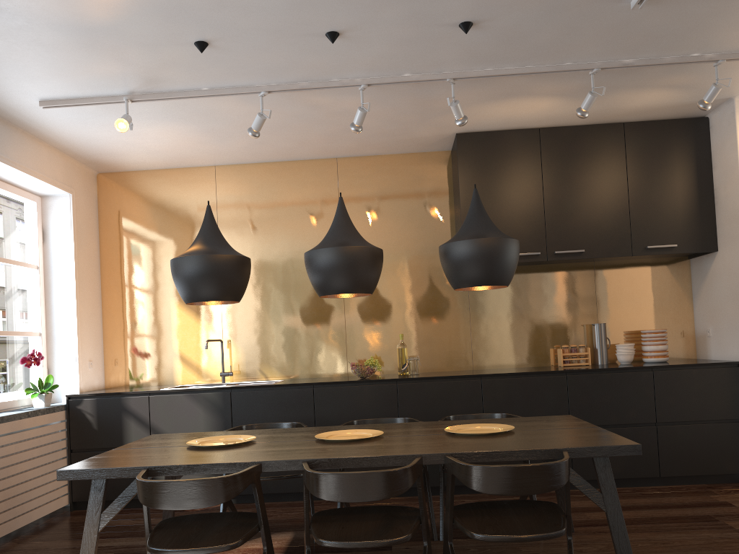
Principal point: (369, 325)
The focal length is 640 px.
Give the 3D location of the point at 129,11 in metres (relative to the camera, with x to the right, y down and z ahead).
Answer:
(-1.14, -1.49, 3.02)

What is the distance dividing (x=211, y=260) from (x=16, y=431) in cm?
245

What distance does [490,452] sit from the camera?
2.69 m

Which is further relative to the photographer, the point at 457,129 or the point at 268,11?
the point at 457,129

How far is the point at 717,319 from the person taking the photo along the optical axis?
4986 mm

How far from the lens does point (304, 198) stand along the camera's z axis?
5.55 meters

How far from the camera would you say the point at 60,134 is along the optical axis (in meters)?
4.62

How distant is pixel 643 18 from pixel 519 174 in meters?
1.73

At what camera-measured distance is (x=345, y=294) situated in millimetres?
3459

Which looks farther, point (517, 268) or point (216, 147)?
point (517, 268)

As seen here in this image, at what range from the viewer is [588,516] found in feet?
13.2

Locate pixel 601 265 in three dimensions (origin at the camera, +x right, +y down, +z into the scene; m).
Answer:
(1.97, -0.50, 5.42)

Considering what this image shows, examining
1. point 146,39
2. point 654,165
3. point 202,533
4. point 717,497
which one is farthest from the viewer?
point 654,165

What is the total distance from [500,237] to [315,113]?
79.2 inches

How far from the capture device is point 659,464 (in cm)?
467

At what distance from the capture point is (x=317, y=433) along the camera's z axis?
3526mm

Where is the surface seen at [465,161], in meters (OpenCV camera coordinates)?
(0.76, -1.29, 5.02)

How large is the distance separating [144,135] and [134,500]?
2.75m

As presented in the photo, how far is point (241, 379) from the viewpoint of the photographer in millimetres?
5534

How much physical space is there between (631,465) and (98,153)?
4758 mm

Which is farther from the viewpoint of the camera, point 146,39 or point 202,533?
point 146,39

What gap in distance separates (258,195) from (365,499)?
147 inches

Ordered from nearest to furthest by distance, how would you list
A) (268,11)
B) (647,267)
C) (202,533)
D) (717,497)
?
(202,533) → (268,11) → (717,497) → (647,267)
